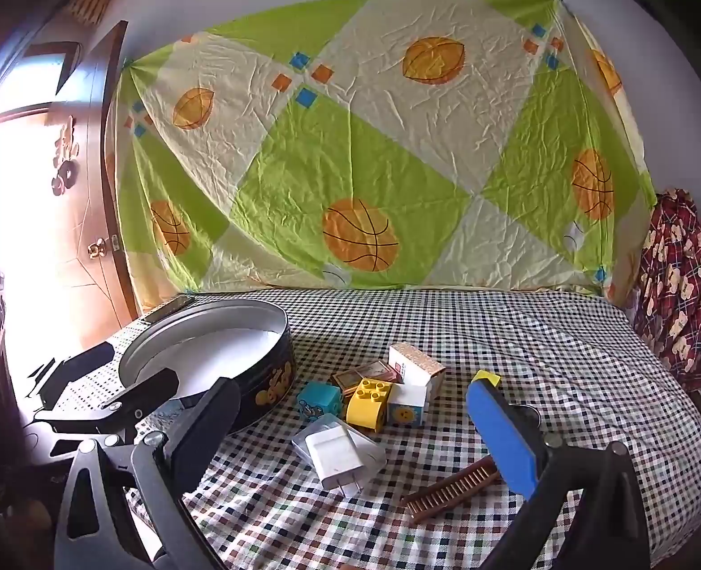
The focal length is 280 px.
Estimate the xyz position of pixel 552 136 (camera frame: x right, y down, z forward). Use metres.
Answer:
(0.421, -0.321, 0.400)

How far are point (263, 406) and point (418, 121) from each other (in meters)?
0.542

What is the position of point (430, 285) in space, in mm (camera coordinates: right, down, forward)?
(175, 1, 587)

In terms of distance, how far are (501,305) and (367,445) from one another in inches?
15.99

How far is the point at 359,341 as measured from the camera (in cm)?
43.0

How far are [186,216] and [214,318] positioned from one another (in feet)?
1.112

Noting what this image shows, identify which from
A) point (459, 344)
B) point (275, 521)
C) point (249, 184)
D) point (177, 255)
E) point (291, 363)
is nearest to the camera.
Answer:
point (275, 521)

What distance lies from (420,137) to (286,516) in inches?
23.46

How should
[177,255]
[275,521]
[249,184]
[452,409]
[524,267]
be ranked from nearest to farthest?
1. [275,521]
2. [452,409]
3. [524,267]
4. [249,184]
5. [177,255]

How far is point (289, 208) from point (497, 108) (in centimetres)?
49.0

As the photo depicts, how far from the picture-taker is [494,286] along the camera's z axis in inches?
21.68

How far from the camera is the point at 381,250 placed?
56.7 cm

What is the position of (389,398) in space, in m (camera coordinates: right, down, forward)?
(0.040, 0.116, 0.263)

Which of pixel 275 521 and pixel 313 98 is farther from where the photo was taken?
pixel 313 98

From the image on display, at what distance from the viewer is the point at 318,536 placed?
0.485 ft

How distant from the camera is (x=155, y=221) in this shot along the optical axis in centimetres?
62.2

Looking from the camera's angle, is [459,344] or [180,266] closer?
[459,344]

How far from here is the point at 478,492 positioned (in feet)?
0.548

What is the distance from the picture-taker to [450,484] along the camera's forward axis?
173 millimetres

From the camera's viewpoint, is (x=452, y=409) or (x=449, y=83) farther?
(x=449, y=83)

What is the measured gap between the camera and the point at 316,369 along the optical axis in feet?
1.209

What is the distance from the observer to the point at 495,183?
47.0cm

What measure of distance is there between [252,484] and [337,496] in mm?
81
